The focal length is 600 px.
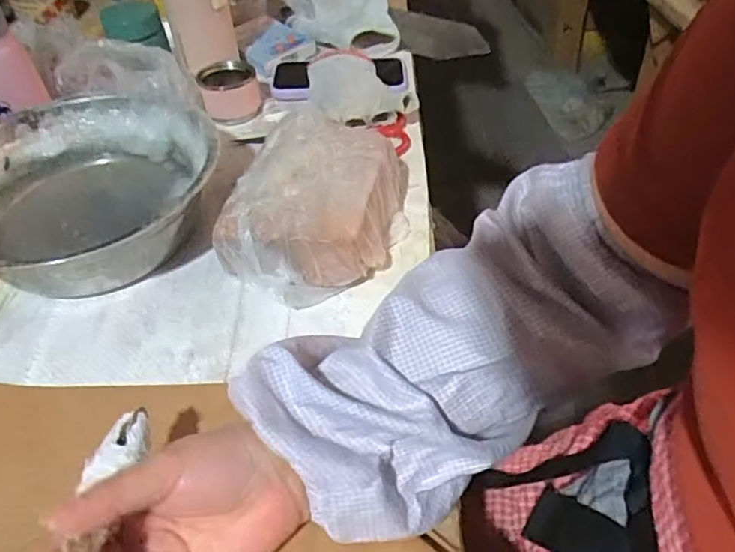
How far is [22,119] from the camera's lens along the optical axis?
1.794 ft

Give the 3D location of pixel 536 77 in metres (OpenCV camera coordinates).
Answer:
(0.561, -0.658, 2.008)

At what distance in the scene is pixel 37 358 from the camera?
431 millimetres

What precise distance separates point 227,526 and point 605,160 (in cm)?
25.5

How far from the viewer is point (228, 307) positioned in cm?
45.4

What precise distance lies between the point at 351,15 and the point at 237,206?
1.399 ft

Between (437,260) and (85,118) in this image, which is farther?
(85,118)

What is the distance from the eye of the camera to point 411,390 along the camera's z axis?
1.001ft

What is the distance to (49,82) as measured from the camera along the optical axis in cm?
59.2

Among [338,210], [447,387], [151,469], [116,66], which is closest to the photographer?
[151,469]

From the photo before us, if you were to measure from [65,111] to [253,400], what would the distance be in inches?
16.14

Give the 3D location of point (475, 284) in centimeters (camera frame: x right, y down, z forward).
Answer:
(5.8, 0.5, 32.4)

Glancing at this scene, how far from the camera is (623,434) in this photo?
1.207 feet

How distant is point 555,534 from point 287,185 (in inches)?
11.78

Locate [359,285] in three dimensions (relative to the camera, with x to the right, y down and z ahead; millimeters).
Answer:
(-7, 7, 471)

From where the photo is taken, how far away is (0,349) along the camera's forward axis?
43.7cm

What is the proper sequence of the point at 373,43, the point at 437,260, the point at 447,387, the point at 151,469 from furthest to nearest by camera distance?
the point at 373,43 → the point at 437,260 → the point at 447,387 → the point at 151,469

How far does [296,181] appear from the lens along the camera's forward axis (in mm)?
466

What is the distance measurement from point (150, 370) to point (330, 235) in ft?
0.520

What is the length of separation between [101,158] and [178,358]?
0.248 meters

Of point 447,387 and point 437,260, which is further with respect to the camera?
point 437,260

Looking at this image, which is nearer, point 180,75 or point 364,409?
point 364,409

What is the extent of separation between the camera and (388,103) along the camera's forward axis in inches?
23.82
